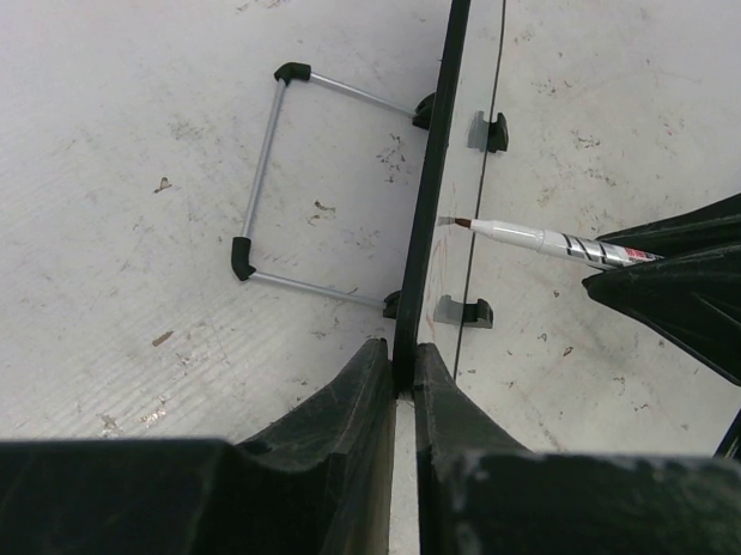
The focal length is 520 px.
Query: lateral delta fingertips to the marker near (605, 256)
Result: About 7.8 centimeters right, I think.
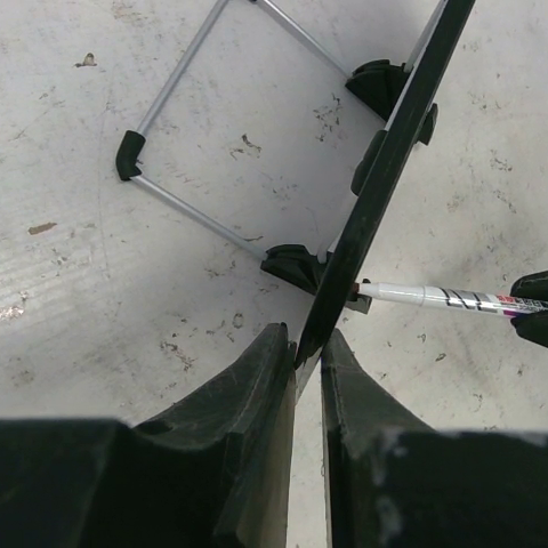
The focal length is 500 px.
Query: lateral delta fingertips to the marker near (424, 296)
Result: About 5.0 centimeters right, I think.
